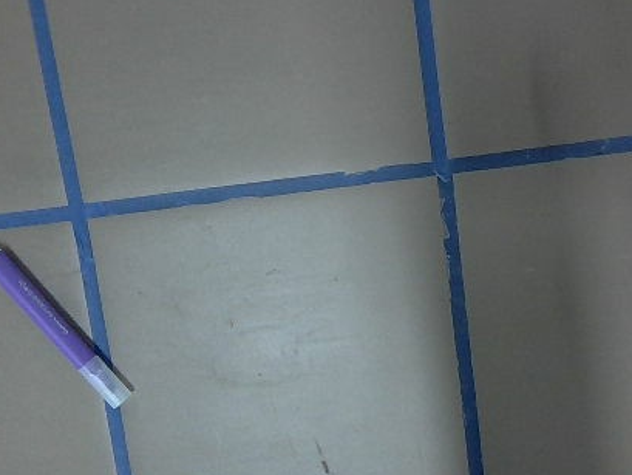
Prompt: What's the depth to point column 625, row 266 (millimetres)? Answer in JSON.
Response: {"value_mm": 455}

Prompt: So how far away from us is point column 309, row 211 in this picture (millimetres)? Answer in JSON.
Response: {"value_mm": 470}

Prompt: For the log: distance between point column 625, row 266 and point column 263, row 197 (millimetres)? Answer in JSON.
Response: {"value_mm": 242}

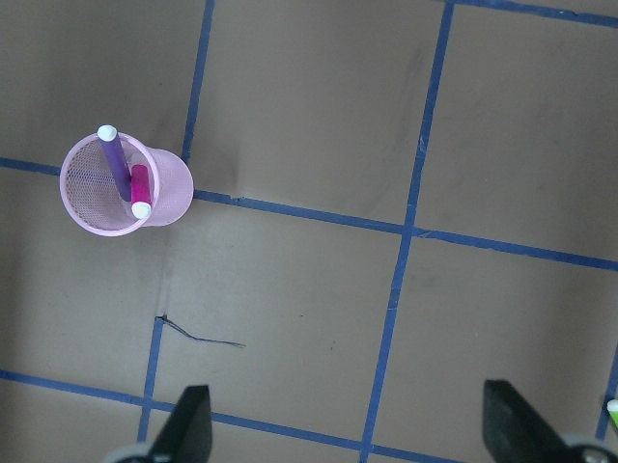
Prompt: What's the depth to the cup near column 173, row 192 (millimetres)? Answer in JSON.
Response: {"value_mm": 424}

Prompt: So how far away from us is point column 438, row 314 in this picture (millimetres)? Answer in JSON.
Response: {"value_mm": 473}

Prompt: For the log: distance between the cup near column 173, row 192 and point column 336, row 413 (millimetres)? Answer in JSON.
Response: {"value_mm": 289}

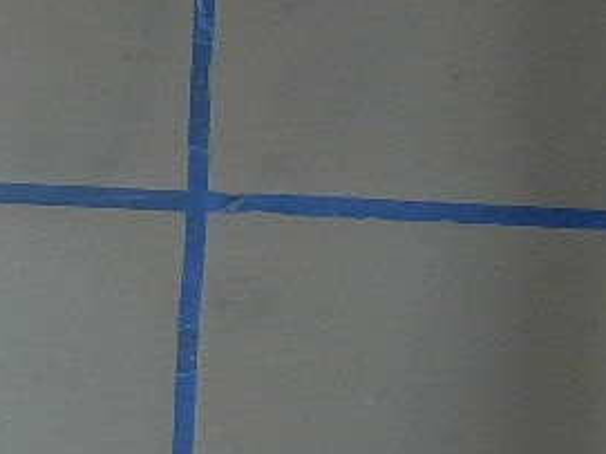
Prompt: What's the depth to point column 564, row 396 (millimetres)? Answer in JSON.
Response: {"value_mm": 544}

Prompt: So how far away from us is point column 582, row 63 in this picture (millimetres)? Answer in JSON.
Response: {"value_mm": 530}

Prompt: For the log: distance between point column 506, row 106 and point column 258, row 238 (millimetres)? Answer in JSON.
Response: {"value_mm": 138}

